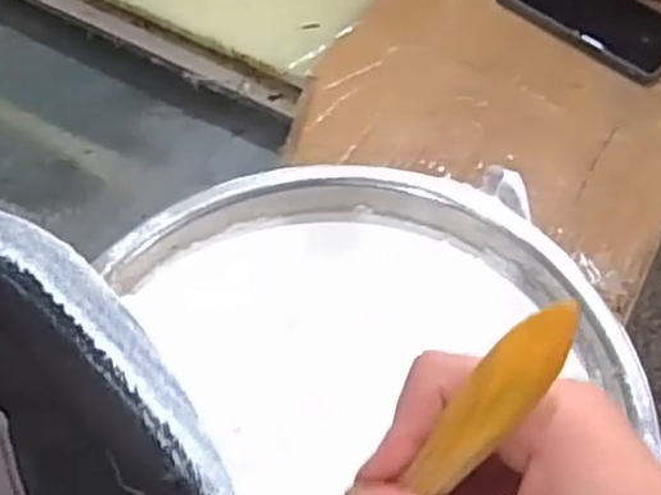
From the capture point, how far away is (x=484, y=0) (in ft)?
2.338

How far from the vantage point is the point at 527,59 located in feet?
2.211

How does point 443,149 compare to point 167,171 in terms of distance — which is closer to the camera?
point 443,149

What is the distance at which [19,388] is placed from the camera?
27.8cm

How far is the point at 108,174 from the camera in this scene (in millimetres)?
718

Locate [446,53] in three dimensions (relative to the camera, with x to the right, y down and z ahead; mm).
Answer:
(102, -168, 679)

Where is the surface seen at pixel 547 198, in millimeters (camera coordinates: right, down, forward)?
(170, -39, 611)

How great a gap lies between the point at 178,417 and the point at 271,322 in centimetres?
19.9

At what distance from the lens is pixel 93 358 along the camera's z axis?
0.295 meters

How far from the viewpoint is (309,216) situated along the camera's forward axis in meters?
0.530

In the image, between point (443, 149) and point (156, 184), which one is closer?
point (443, 149)

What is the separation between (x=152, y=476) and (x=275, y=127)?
18.31 inches

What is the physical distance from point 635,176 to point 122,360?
1.513ft

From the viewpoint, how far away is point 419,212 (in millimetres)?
514

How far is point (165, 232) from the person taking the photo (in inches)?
19.37

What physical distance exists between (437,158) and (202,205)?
0.709 feet

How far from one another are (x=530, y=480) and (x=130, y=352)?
15.1 cm

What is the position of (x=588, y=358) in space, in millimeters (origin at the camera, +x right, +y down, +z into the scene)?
(152, 64, 461)

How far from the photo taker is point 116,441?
0.949ft

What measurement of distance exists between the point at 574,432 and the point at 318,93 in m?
0.490
